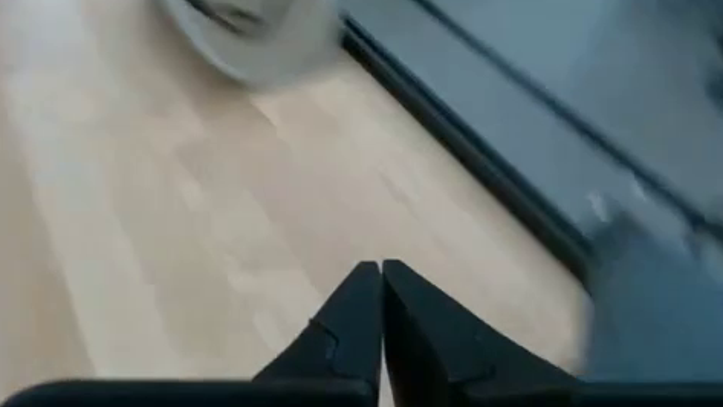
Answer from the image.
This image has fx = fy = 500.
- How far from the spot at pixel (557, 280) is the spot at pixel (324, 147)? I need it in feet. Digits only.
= 0.7
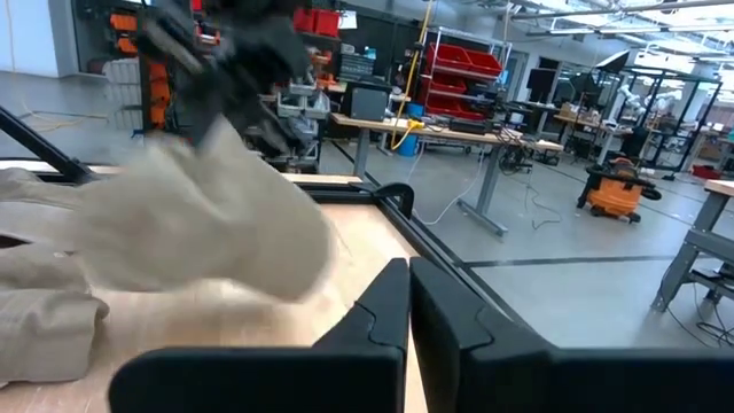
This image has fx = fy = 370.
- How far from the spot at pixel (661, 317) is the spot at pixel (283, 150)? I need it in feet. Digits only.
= 8.8
